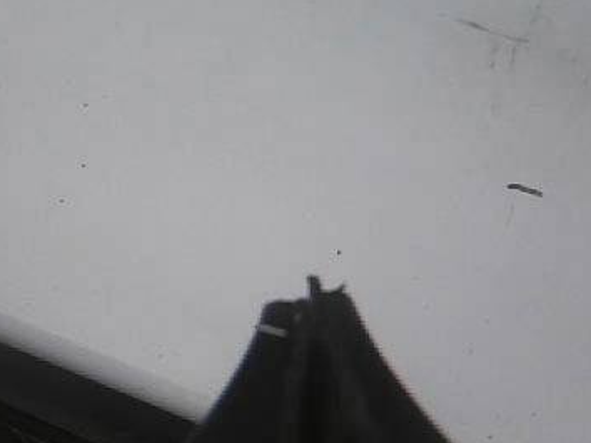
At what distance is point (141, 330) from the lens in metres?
0.34

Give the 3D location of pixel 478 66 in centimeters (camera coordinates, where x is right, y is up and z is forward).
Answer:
(8.5, 7.2, 37.9)

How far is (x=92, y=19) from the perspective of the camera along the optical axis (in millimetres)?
381

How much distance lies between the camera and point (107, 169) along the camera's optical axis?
0.36m

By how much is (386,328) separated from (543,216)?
0.280ft

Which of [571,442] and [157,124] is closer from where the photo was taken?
[571,442]

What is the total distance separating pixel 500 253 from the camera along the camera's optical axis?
0.35 meters

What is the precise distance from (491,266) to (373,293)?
52 millimetres

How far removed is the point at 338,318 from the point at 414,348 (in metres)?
0.24

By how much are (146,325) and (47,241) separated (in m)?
0.06

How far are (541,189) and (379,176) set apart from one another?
0.234 feet

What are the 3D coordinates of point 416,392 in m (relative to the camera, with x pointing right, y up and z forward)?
(0.049, -0.068, 0.339)

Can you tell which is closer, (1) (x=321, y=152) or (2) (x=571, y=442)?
(2) (x=571, y=442)

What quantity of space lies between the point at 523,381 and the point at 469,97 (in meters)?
0.13

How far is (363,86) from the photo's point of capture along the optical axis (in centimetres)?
37.5

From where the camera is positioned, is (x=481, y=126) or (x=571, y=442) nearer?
(x=571, y=442)

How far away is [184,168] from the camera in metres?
0.36

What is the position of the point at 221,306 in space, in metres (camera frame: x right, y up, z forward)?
(-0.031, -0.035, 0.347)

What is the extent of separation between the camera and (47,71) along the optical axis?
37.3 centimetres

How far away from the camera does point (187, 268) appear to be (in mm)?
351

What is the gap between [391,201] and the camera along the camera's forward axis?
361 millimetres

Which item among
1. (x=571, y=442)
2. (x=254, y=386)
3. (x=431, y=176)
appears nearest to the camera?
(x=254, y=386)

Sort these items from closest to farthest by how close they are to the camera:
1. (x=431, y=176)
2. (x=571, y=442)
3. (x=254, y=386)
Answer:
1. (x=254, y=386)
2. (x=571, y=442)
3. (x=431, y=176)
